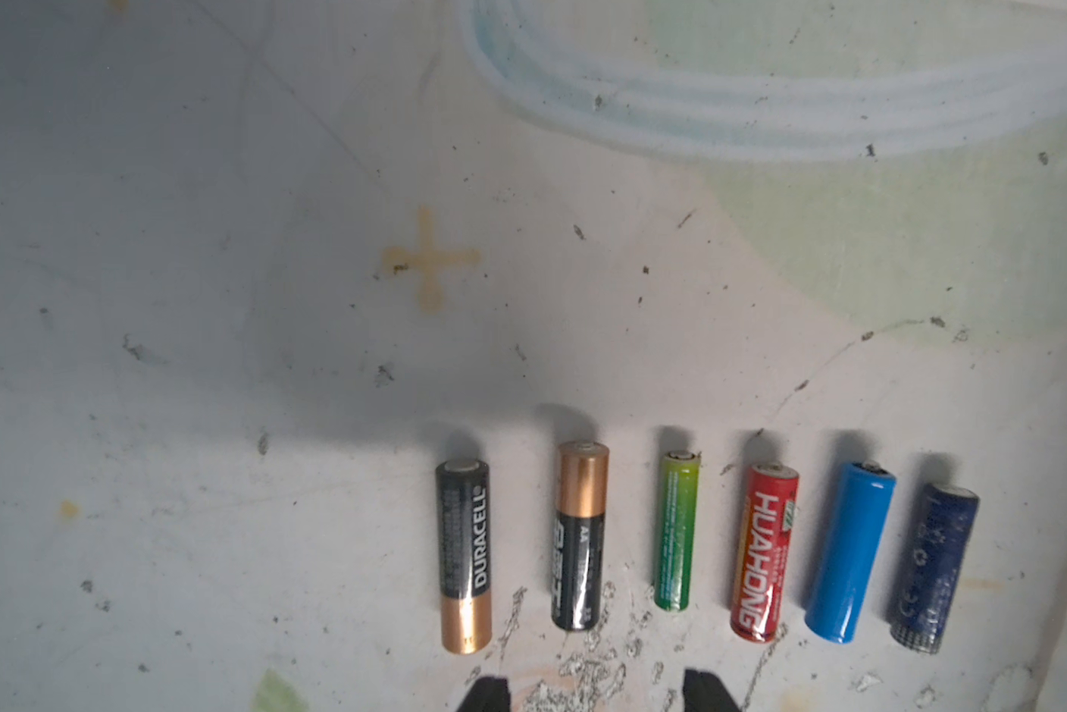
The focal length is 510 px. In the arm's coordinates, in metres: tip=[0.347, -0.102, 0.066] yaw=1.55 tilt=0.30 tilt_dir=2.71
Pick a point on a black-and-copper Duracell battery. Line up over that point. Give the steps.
Black-and-copper Duracell battery: pixel (583, 457)
Spot straight below the gripper: (578, 557)
Offset right in the picture ≈ 0.001 m
Offset up in the picture ≈ 0.025 m
Picture right, in the arm's axes = (cos(yaw), sin(yaw)) = (cos(1.55), sin(1.55)) = (0.021, 1.000)
Picture up, in the arm's axes = (-sin(yaw), cos(yaw)) = (-1.000, 0.021)
Move = offset right × picture right + offset up × picture up = 0.001 × (0.021, 1.000) + 0.025 × (-1.000, 0.021) = (-0.025, 0.002) m
Target = tip + move = (0.347, -0.102) + (-0.025, 0.002) = (0.322, -0.100) m
Length of the move = √((-0.025)² + 0.002²) = 0.025 m
Lined up already (within 0.02 m)? 0.025 ≥ 0.02, so no
